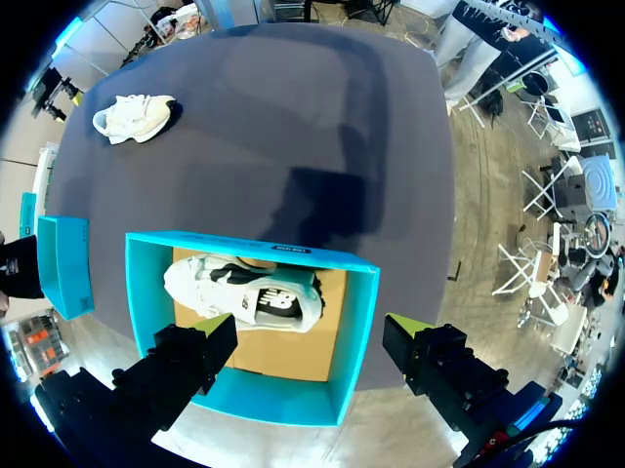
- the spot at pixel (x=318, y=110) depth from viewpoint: 0.36 metres.
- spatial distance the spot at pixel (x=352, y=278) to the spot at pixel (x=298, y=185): 0.19 metres.
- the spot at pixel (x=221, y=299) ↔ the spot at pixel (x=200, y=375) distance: 0.23 metres.
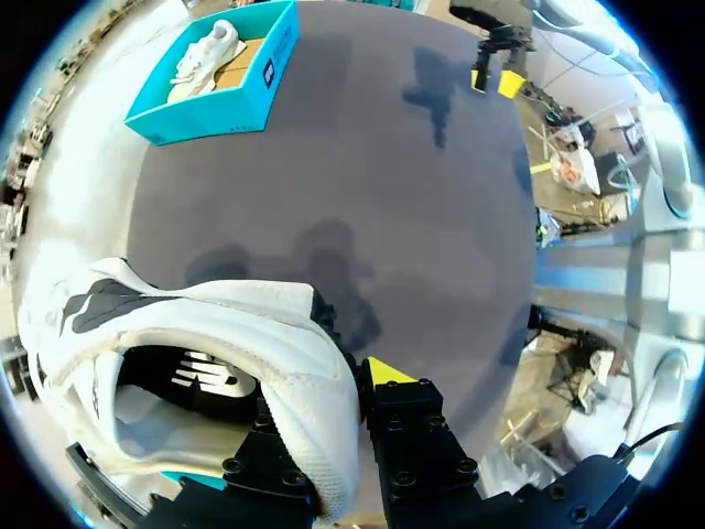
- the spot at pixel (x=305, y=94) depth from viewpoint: 0.39 metres.
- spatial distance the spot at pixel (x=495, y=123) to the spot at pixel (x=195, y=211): 0.72 metres.
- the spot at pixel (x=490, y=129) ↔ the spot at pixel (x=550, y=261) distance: 0.54 metres.
